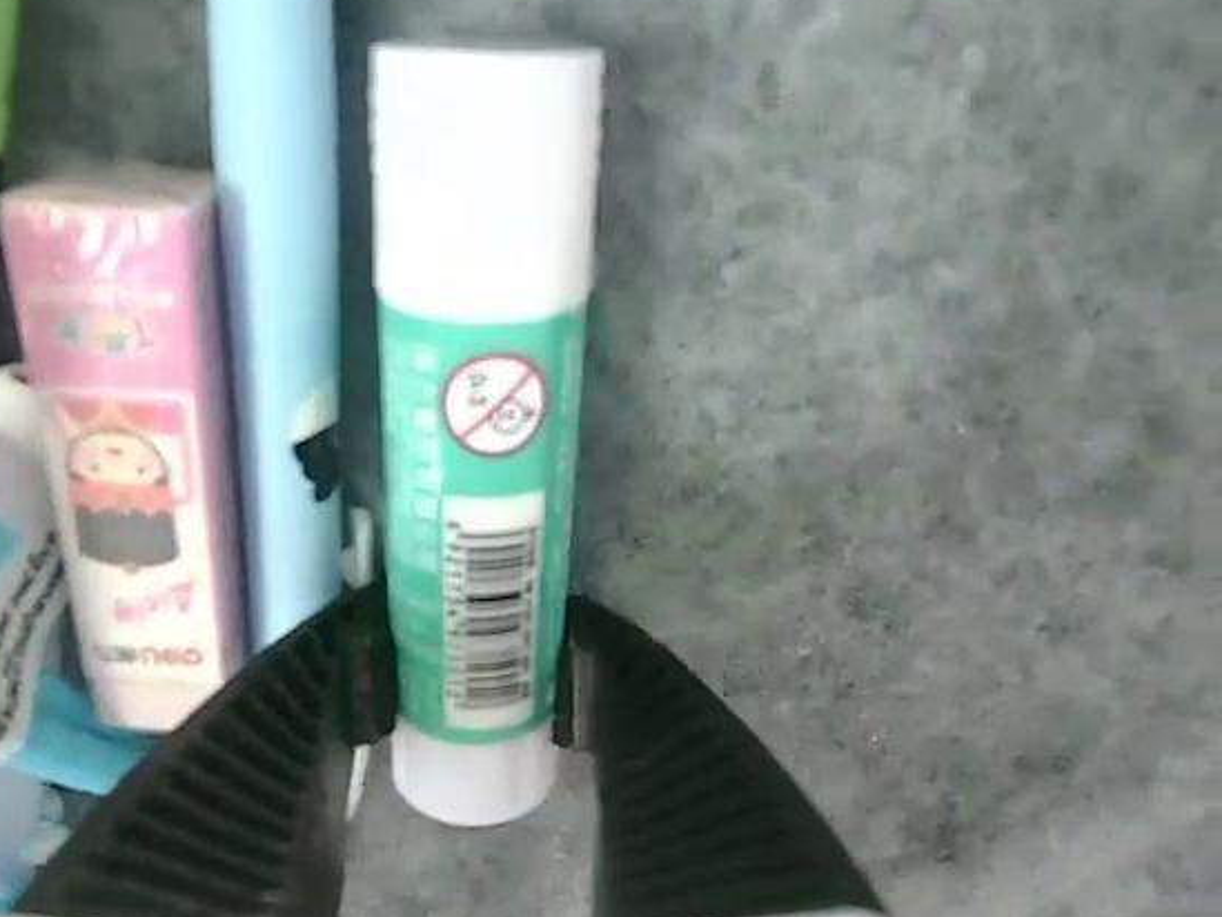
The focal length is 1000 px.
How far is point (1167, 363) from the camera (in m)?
0.11
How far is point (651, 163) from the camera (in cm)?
9.9
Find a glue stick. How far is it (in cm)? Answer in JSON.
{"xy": [481, 130], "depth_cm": 7.9}
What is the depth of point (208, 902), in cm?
8.1
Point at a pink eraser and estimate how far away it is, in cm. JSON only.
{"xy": [112, 259], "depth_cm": 8.6}
